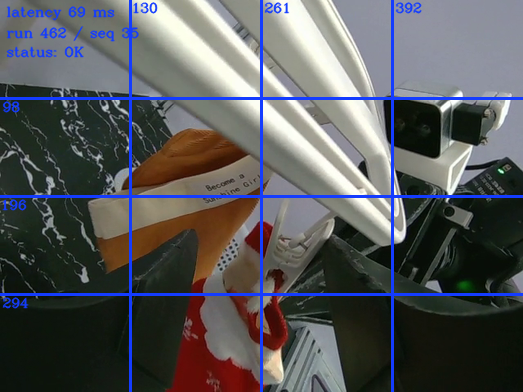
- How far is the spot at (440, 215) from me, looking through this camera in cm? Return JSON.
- {"result_cm": 19.5}
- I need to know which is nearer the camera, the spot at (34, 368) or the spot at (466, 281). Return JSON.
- {"result": "spot at (34, 368)"}
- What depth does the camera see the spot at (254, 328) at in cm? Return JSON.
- {"result_cm": 15.5}
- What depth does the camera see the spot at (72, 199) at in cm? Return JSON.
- {"result_cm": 51.5}
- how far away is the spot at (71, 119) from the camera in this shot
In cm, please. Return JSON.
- {"result_cm": 58.8}
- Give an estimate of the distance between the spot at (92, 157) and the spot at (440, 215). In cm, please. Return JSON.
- {"result_cm": 58.4}
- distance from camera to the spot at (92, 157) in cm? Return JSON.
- {"result_cm": 58.6}
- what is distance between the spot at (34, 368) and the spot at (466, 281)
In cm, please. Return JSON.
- {"result_cm": 31.1}
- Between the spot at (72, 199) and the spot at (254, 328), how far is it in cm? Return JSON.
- {"result_cm": 47.6}
